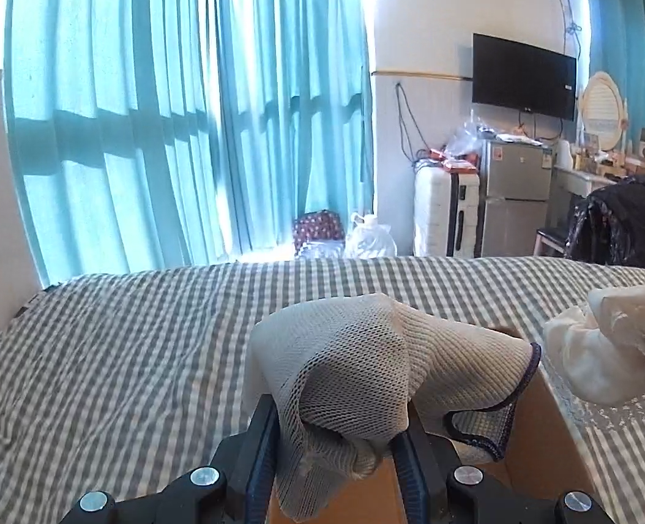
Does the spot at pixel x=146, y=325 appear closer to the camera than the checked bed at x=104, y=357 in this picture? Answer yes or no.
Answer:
no
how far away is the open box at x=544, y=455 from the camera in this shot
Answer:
234 millimeters
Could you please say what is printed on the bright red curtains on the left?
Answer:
The curtains are actually turquoise, with no visible print.
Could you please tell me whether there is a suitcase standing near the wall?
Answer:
Yes, there is.
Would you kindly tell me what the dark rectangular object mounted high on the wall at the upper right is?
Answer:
A flat-screen television
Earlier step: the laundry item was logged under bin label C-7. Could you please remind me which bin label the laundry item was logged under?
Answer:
The laundry item was logged under bin label C-7.
